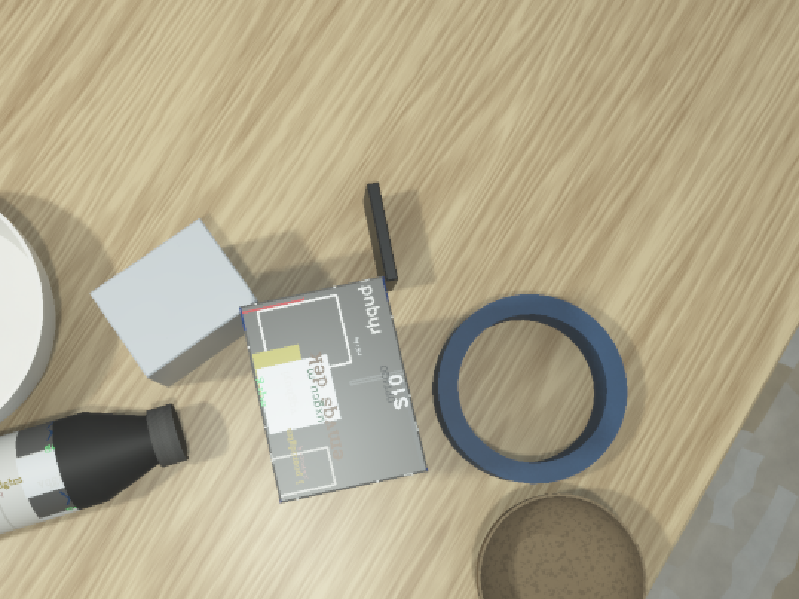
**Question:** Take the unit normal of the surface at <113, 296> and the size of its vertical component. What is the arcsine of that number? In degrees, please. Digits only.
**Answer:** 90

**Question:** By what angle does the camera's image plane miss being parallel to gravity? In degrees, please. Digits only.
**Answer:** 80

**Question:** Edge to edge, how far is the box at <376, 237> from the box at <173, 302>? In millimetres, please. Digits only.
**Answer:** 65

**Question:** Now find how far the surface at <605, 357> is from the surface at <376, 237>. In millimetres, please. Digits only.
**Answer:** 132

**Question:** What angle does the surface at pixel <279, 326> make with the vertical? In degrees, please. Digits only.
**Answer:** 90

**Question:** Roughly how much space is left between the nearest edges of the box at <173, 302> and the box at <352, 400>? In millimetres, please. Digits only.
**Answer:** 13

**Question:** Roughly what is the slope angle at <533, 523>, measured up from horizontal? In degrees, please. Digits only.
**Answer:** 38

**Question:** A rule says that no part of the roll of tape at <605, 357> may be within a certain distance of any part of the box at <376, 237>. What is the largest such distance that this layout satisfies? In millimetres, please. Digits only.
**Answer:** 39

